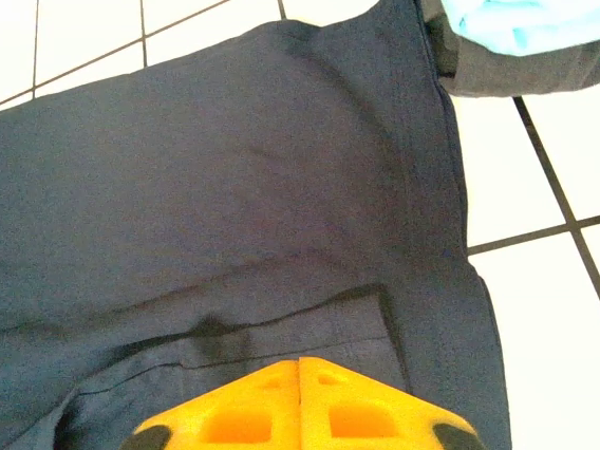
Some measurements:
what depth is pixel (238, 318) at 20.8 centimetres
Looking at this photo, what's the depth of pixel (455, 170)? 19.6 centimetres
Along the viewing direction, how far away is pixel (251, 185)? 22.8 centimetres
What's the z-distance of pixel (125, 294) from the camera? 23.3 centimetres
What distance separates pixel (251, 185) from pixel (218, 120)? 5.0 centimetres
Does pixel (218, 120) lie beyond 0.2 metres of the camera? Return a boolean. True
